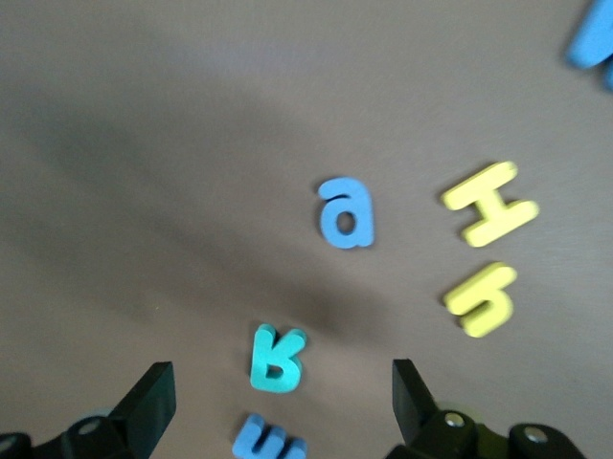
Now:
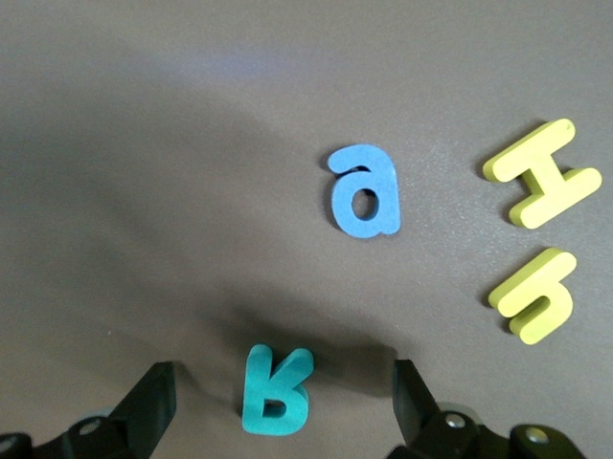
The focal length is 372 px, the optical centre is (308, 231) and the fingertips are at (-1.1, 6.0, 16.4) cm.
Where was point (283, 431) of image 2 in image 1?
[281, 390]
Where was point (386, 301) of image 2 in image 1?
[363, 297]
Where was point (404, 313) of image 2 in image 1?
[377, 307]
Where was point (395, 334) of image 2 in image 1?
[370, 322]
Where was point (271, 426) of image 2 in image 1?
[272, 385]
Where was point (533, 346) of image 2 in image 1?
[479, 339]
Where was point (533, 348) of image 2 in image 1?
[478, 340]
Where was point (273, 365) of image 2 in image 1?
[274, 340]
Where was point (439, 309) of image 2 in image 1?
[404, 305]
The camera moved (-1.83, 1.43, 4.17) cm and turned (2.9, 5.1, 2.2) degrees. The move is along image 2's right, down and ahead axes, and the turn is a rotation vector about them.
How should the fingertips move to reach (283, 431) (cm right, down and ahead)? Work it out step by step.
Same point in image 1: (281, 390)
Lens distortion: small
With the camera's turn undone = (281, 390) rotated by (-2.9, -5.1, -2.2) degrees = (253, 416)
Shift in x = 253 - 283 = -30 px
Pixels from centre = 253 - 308 = -55 px
Depth = (focal length * move right - pixels from centre * move ahead) / shift = (372 * (-1.83) - (-55) * 4.17) / (-30) = (-680.76 - (-229.35)) / (-30) = -451.41 / (-30) = 15.0 cm
Right of the camera = (x - centre x) * depth / focal length = (283 - 308) * 15.0 / 372 = -1.0 cm
Down from the camera = (y - centre y) * depth / focal length = (431 - 231) * 15.0 / 372 = 8.1 cm
Offset = (right, down, depth) - fingertips = (-1.0, 8.1, 15.0) - (-1.1, 6.0, 16.4) = (0.1, 2.1, -1.4) cm
Would the fingertips close on that exact spot? no
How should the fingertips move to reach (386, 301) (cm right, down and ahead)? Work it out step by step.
Same point in image 1: (363, 297)
Lens distortion: small
With the camera's turn undone = (363, 297) rotated by (-2.9, -5.1, -2.2) degrees = (333, 314)
Shift in x = 333 - 386 = -53 px
Pixels from centre = 333 - 308 = 25 px
Depth = (focal length * move right - pixels from centre * move ahead) / shift = (372 * (-1.83) - 25 * 4.17) / (-53) = (-680.76 - 104.25) / (-53) = -785.01 / (-53) = 14.8 cm
Right of the camera = (x - centre x) * depth / focal length = (386 - 308) * 14.8 / 372 = 3.1 cm
Down from the camera = (y - centre y) * depth / focal length = (301 - 231) * 14.8 / 372 = 2.8 cm
Offset = (right, down, depth) - fingertips = (3.1, 2.8, 14.8) - (-1.1, 6.0, 16.4) = (4.2, -3.2, -1.6) cm
Would the fingertips close on that exact spot? no
